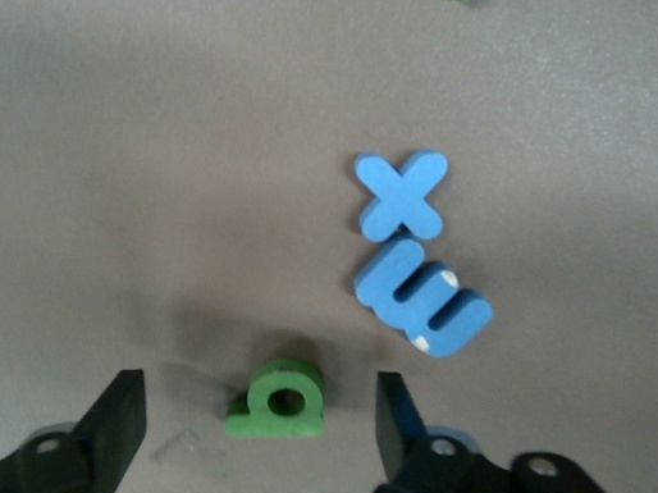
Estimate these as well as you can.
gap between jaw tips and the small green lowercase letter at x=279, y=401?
About 0.8 centimeters straight-line.

